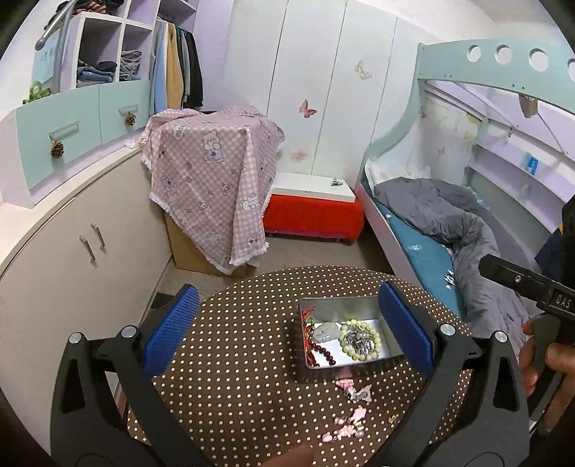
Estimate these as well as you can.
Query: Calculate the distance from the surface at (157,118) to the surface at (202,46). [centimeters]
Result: 72 cm
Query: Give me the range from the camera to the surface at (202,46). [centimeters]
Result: 102 cm
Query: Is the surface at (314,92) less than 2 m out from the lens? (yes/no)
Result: yes
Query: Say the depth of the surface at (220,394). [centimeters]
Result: 19 cm
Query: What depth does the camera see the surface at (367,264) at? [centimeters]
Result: 145 cm
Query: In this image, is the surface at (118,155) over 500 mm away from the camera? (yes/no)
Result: yes
